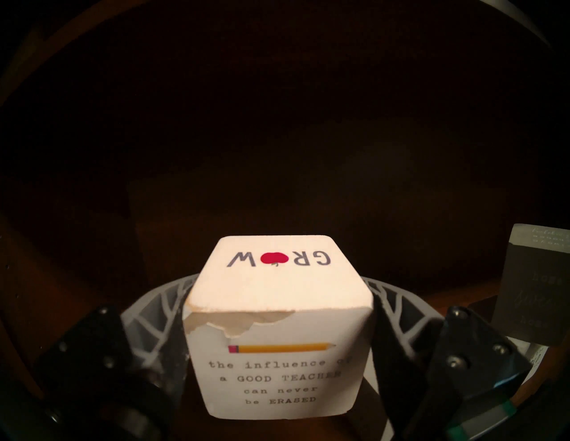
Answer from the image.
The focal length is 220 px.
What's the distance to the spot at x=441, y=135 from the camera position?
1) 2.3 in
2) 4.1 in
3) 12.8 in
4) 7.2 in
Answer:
3
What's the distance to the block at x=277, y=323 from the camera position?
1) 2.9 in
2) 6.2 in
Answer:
1
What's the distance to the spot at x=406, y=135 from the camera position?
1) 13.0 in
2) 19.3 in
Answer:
1
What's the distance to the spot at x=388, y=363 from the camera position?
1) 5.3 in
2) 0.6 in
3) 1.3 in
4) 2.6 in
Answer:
4
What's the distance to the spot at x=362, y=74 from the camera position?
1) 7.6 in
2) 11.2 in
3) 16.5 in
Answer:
2
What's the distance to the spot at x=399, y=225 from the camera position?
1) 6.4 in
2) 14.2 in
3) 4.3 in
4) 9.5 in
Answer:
2
